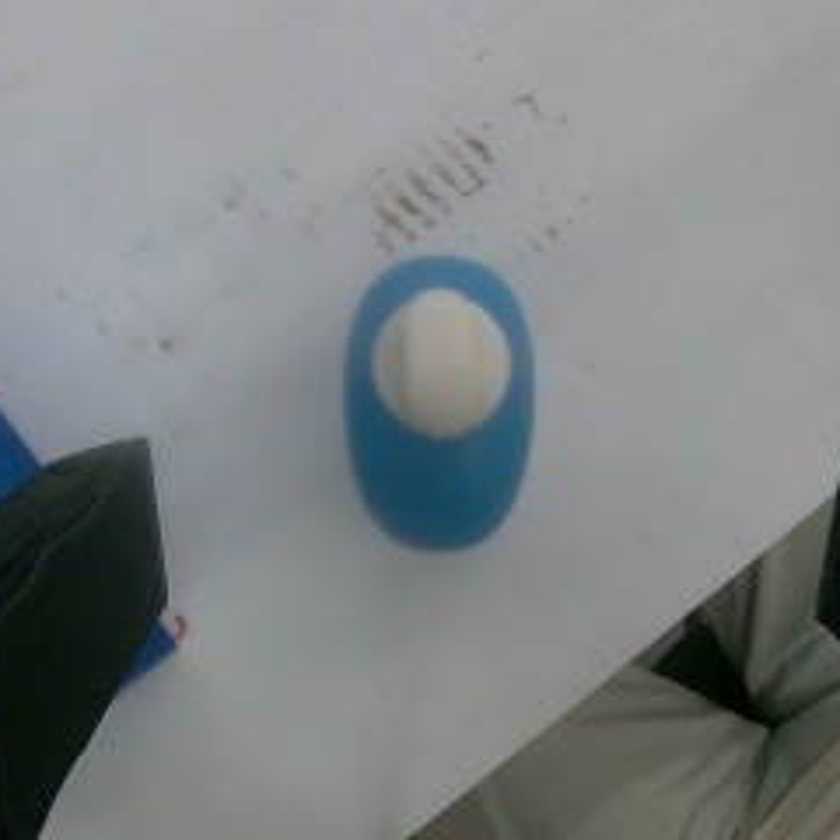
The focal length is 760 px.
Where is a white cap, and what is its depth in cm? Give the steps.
Location: (442, 362)
Opposite edges: (395, 413), (489, 318)
Size in pixels = sqrt((489 - 395)^2 + (413 - 318)^2) = 134 px
Actual size ≈ 3.1 cm
Distance from the camera = focal length * actual size / size in pixels = 760 * 3.1 / 134 = 17.6 cm
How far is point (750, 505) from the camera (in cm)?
36.4
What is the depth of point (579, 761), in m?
0.477
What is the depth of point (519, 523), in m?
0.365
